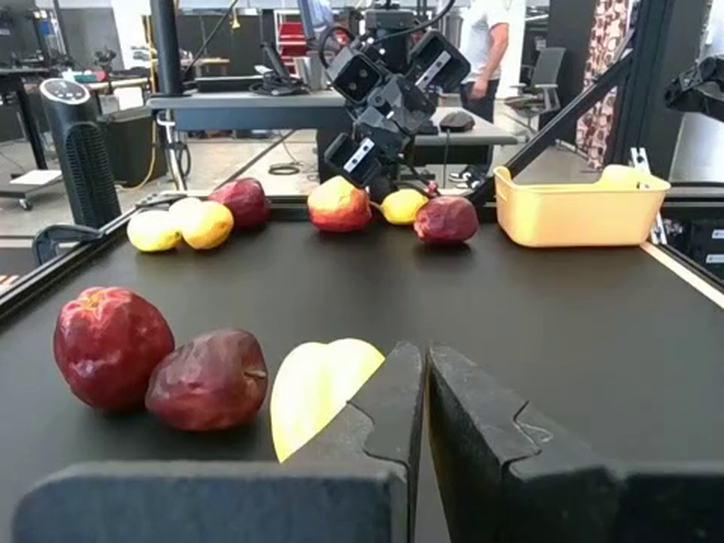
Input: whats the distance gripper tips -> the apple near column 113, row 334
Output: Distance is 11.1 inches.
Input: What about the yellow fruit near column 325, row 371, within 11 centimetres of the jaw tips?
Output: no
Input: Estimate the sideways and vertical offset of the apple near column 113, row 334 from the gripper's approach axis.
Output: The gripper should go 7.3 inches to the left and 3.6 inches down.
